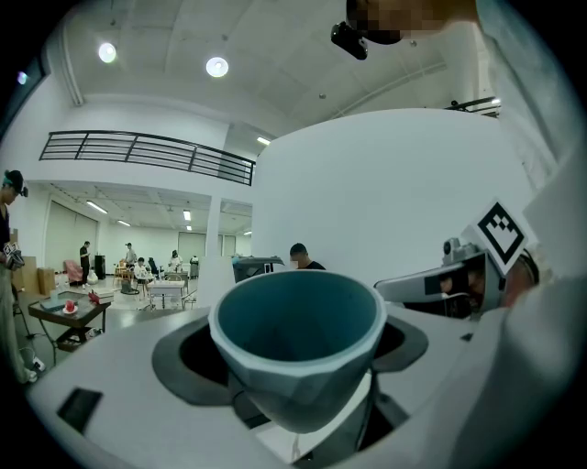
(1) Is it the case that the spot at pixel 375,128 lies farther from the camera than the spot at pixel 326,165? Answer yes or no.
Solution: no
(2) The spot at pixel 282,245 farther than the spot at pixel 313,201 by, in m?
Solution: 0.41
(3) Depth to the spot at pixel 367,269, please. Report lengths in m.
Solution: 1.17
